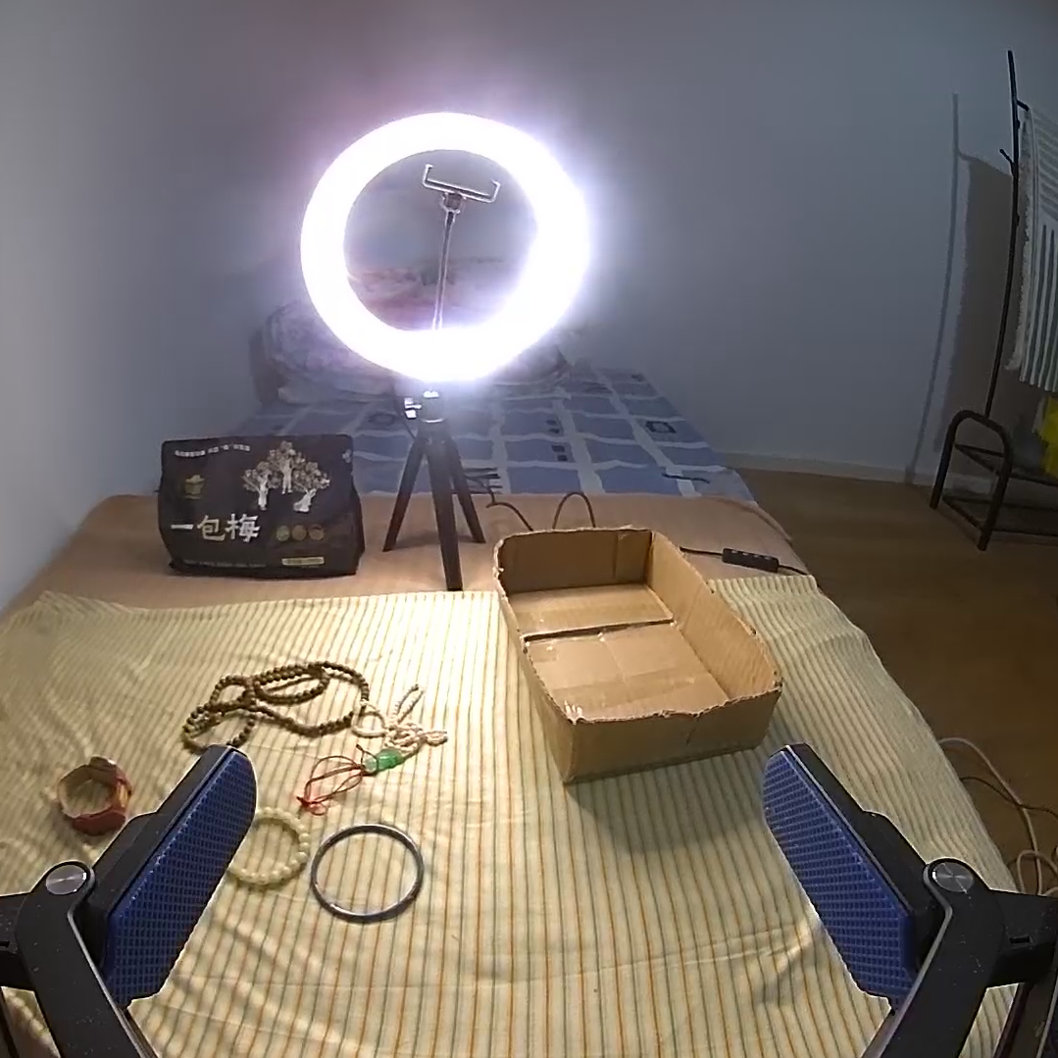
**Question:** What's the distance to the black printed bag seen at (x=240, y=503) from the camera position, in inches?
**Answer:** 23.7 in.

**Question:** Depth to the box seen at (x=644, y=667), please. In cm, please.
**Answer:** 49.5 cm.

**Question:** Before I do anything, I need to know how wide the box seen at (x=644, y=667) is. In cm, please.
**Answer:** 18.3 cm.

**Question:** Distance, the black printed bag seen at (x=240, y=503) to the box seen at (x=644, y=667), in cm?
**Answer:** 44.4 cm.

